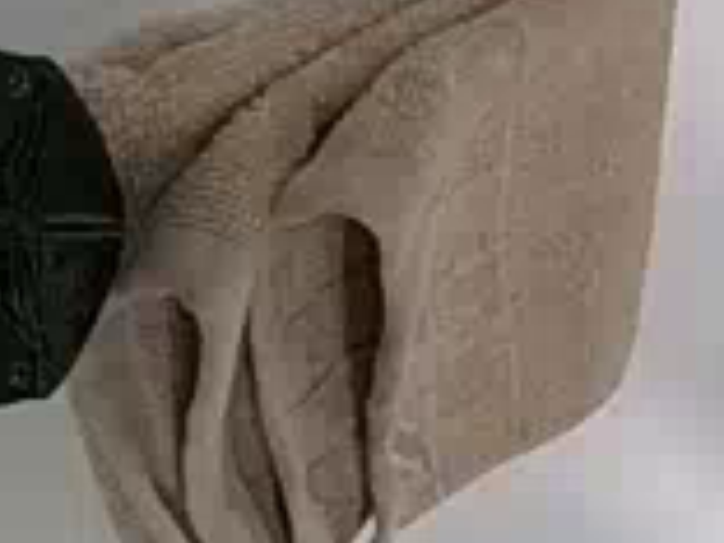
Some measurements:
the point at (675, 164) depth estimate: 18.4 inches
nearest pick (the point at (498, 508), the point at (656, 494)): the point at (498, 508)
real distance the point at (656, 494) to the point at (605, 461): 3.5 inches
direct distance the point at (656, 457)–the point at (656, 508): 2.0 inches
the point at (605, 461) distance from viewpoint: 21.0 inches
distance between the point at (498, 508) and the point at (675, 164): 7.2 inches
